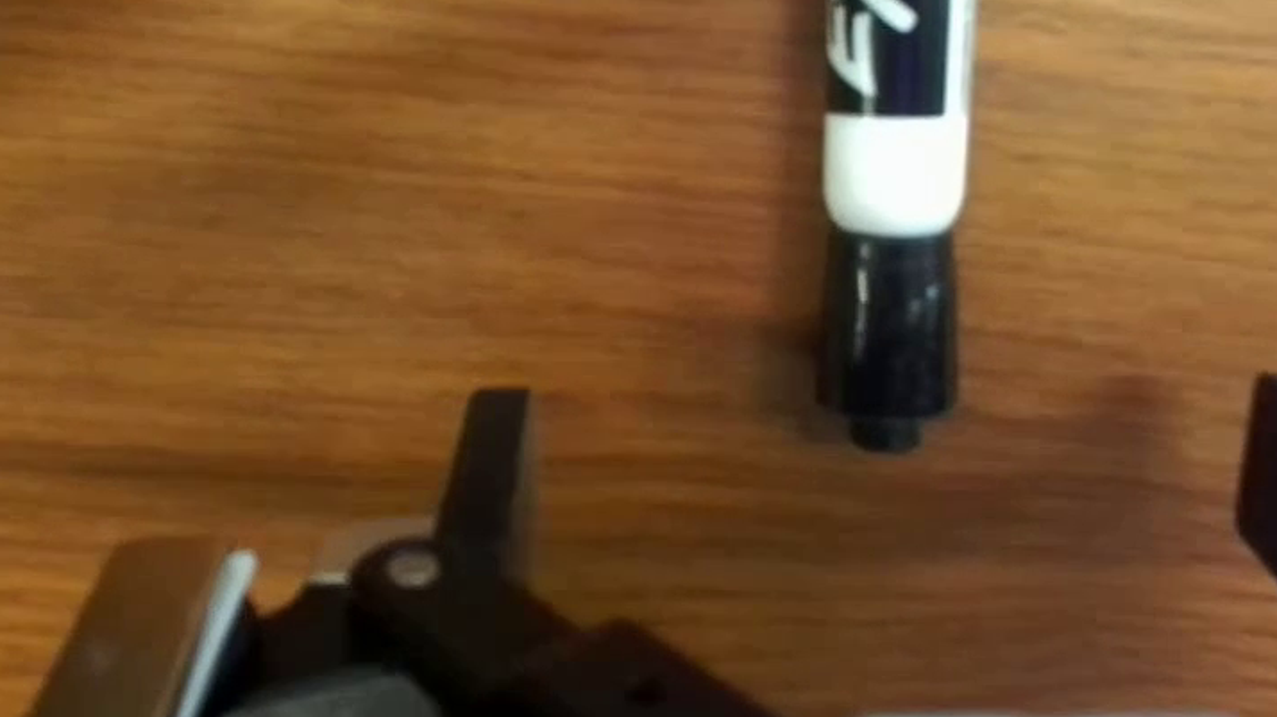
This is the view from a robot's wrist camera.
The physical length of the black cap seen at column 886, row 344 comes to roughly 3 cm.
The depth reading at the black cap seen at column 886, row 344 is 17 cm.
